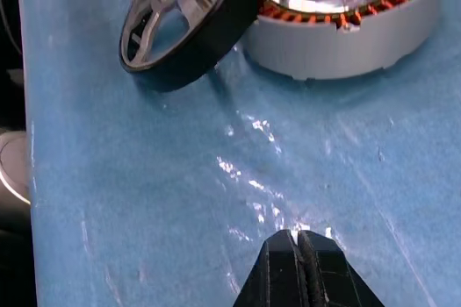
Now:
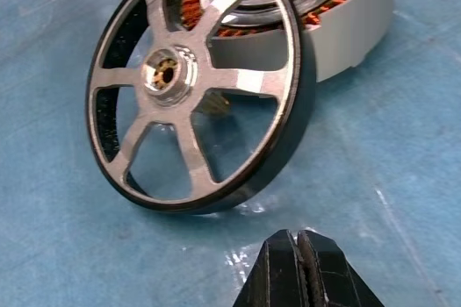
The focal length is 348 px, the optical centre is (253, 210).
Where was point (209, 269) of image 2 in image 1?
[350, 205]
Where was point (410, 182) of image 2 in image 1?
out of view
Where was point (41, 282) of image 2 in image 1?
[184, 203]
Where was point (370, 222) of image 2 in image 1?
out of view
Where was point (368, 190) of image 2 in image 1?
out of view
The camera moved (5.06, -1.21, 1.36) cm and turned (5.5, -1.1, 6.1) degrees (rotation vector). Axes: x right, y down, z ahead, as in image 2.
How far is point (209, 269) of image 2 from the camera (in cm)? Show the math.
Same point in image 1: (350, 205)
Lens distortion: small
With the camera's turn undone = (350, 205) rotated by (-5.5, 1.1, -6.1) degrees = (358, 228)
Disparity in x = 358 - 209 = 149 px
Pixels from centre = 358 - 253 = 105 px
Depth = (focal length * move right - pixels from centre * move ahead) / disparity = (348 * 5.06 - 105 * 1.36) / 149 = (1760.88 - 142.8) / 149 = 1618.08 / 149 = 10.9 cm
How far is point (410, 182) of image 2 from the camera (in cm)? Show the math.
Same point in image 1: out of view, so can't triangulate
Depth ≈ 10.5 cm
